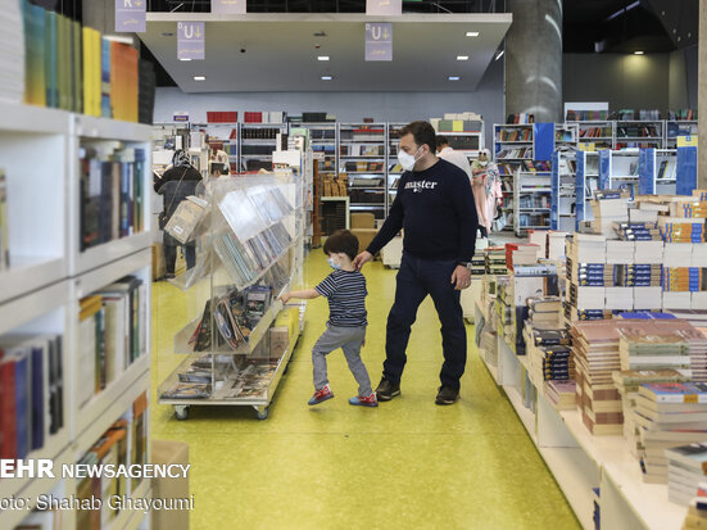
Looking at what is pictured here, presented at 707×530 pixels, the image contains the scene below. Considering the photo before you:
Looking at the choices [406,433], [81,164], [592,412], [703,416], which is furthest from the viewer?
[406,433]

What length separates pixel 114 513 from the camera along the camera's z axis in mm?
1900

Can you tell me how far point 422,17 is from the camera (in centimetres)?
1228

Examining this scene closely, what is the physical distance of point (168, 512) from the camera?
226 cm

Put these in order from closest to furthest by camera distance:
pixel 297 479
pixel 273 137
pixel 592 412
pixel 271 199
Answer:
pixel 592 412
pixel 297 479
pixel 271 199
pixel 273 137

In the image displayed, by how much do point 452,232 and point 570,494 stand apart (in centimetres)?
170

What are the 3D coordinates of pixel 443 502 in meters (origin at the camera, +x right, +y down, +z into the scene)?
(0.38, 1.01, 3.06)

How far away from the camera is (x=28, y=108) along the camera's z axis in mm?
1345

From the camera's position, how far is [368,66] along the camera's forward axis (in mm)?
16347

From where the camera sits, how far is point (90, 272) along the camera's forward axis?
1671mm

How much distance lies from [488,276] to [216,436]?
263cm

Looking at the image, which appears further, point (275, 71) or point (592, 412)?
point (275, 71)

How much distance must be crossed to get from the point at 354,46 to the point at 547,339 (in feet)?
38.7

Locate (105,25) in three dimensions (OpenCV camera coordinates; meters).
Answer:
(-5.17, -5.01, 14.96)

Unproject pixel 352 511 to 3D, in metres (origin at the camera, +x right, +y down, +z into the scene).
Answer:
(-0.01, 1.02, 2.98)

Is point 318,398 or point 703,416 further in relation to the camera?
point 318,398

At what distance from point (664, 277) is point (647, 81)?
17917 millimetres

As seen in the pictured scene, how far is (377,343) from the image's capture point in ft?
19.9

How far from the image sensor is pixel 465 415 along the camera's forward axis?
422 centimetres

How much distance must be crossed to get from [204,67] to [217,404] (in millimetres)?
13574

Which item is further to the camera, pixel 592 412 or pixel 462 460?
pixel 462 460

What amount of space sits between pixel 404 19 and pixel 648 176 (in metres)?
4.81

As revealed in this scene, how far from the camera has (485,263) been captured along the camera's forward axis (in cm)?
611
